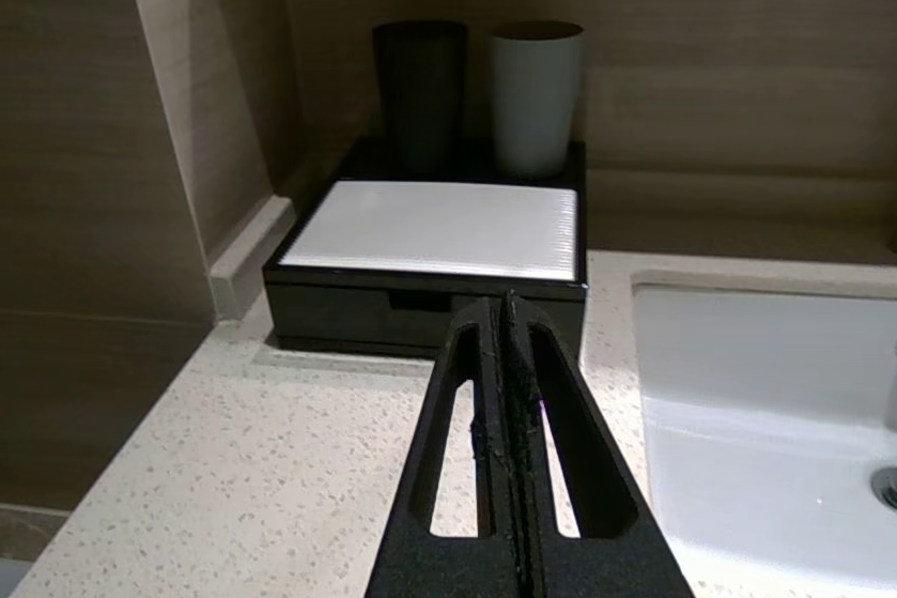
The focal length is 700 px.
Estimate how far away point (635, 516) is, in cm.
8.8
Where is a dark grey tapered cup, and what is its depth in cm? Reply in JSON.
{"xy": [538, 47], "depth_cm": 50.9}
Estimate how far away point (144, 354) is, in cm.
57.1
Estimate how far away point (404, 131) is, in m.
0.564
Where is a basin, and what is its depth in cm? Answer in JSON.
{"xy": [828, 400], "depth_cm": 61.0}
